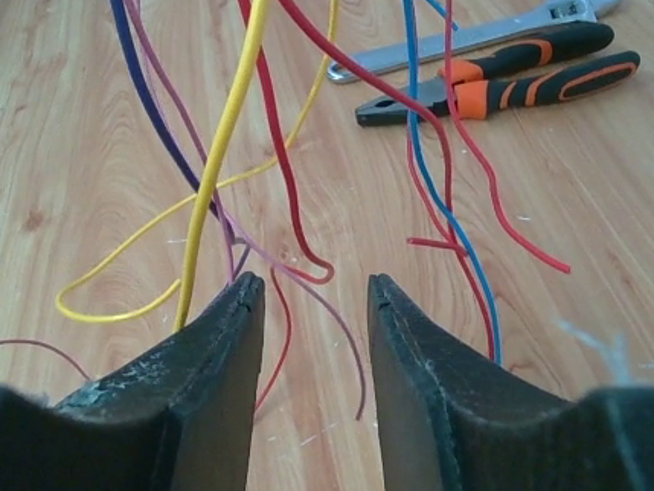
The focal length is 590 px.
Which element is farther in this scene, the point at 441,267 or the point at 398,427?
the point at 441,267

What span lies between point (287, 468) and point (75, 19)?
463 millimetres

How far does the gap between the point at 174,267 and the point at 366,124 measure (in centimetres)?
16.0

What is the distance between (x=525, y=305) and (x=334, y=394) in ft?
0.356

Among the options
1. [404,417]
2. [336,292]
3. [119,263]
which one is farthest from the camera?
[119,263]

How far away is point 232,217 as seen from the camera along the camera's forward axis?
0.364 meters

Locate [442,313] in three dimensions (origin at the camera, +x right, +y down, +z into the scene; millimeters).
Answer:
(60, 35, 311)

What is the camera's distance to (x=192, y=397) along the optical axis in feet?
0.246

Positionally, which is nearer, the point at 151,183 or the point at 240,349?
the point at 240,349

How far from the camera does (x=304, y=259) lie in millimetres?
340

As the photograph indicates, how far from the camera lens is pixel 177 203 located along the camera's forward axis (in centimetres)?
37.4

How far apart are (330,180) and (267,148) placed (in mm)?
54

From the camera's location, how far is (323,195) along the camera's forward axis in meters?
0.369

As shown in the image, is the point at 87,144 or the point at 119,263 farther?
the point at 87,144

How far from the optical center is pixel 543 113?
39.9cm

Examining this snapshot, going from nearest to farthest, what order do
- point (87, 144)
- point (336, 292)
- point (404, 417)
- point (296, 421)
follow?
1. point (404, 417)
2. point (296, 421)
3. point (336, 292)
4. point (87, 144)

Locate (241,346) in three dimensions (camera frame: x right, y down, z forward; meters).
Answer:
(-0.015, 0.018, 0.108)

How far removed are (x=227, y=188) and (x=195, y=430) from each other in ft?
1.044

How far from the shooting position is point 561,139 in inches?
15.04

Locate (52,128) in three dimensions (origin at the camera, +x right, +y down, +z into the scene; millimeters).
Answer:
(-205, -87, 434)

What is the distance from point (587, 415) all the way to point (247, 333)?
0.084 meters

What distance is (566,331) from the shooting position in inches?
11.77

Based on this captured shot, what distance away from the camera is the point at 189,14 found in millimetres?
521
